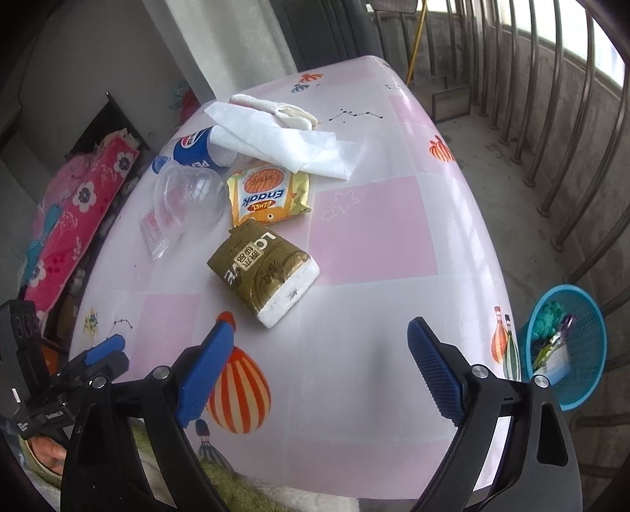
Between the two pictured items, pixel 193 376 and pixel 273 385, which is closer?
pixel 193 376

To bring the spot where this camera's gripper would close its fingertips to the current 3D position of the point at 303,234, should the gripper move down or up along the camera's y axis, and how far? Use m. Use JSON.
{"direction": "up", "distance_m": 0.060}

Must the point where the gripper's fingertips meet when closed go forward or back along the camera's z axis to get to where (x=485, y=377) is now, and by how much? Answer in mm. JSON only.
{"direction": "back", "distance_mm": 68}

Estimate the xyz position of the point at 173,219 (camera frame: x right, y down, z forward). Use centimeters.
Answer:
(-15.7, -4.5, 22.1)

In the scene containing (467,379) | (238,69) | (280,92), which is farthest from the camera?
(238,69)

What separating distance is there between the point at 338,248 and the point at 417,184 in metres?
0.095

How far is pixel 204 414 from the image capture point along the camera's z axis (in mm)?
144

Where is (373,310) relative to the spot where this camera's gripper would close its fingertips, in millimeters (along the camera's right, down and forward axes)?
(33, -4, 26)

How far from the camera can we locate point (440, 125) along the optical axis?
98.9 cm

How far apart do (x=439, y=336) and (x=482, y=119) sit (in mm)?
1428

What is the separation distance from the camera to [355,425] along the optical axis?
120 millimetres

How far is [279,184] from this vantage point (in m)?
0.235

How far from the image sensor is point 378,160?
0.747 ft

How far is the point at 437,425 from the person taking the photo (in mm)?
107

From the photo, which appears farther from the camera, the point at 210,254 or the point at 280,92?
the point at 280,92

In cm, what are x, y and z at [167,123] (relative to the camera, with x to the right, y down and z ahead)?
(-132.9, -119.0, 153.4)

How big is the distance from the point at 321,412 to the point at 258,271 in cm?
10.0

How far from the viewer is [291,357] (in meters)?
0.153

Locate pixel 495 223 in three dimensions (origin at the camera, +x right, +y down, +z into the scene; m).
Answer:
(0.594, -0.128, 0.665)

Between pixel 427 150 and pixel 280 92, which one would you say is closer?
pixel 427 150

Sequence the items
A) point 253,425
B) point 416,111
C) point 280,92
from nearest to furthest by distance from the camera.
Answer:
point 253,425 → point 416,111 → point 280,92

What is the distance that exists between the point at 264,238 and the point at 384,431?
0.154 m

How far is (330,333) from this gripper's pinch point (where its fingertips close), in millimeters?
28

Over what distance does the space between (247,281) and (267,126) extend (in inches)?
6.38

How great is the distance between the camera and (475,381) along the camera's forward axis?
6.1 cm

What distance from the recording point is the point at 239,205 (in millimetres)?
232

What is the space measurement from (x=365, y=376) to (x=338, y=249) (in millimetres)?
96
